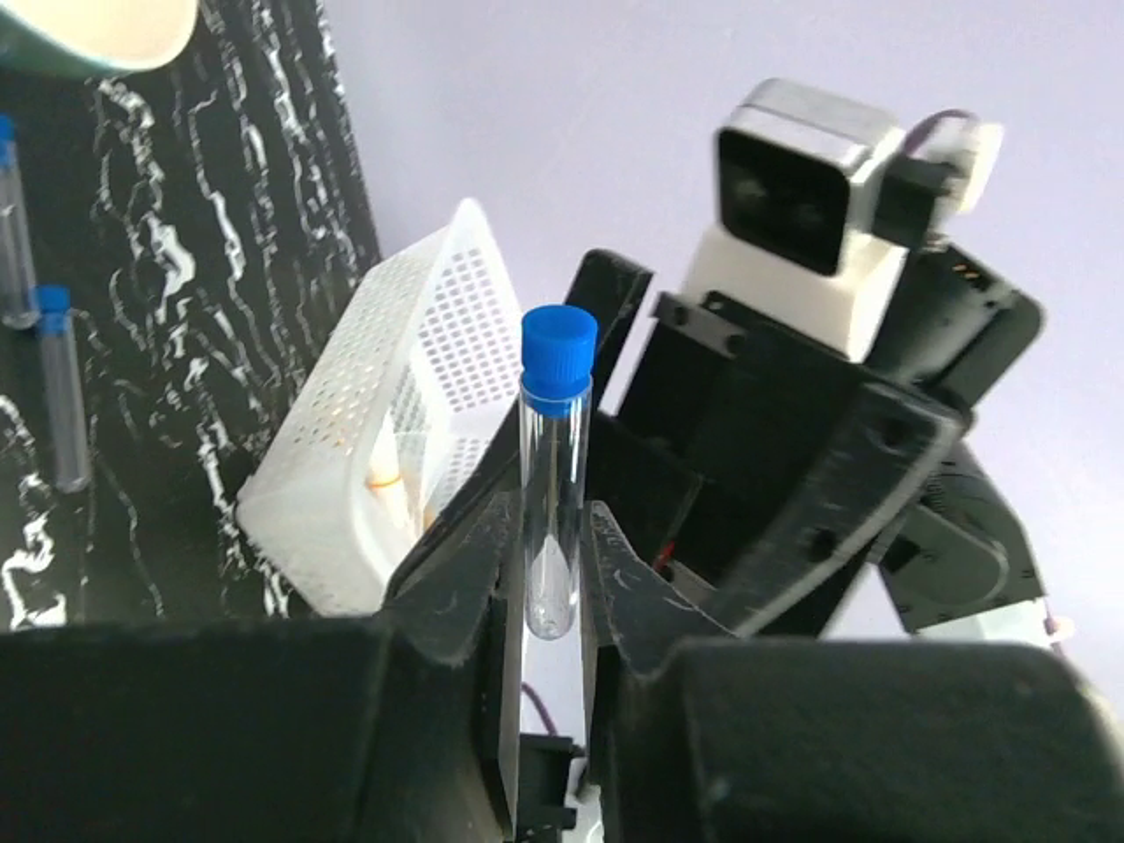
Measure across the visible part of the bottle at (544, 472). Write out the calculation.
Real size ≈ 1.3 cm
Edge pixels: (520, 472), (583, 473)
Size in pixels = √((583 - 520)² + (473 - 472)²) = 63 px
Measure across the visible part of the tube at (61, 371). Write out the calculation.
Real size ≈ 8.7 cm
Edge pixels: (52, 287), (74, 490)
Size in pixels = √((74 - 52)² + (490 - 287)²) = 204 px
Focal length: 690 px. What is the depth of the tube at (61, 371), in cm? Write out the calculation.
Depth = focal length × real size / size in pixels = 690 × 8.7 / 204 = 29.4 cm
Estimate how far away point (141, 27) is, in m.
0.28
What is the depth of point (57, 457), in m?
0.29
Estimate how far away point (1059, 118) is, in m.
0.56
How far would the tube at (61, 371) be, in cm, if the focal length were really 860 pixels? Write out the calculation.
Depth = focal length × real size / size in pixels = 860 × 8.7 / 204 = 36.7 cm
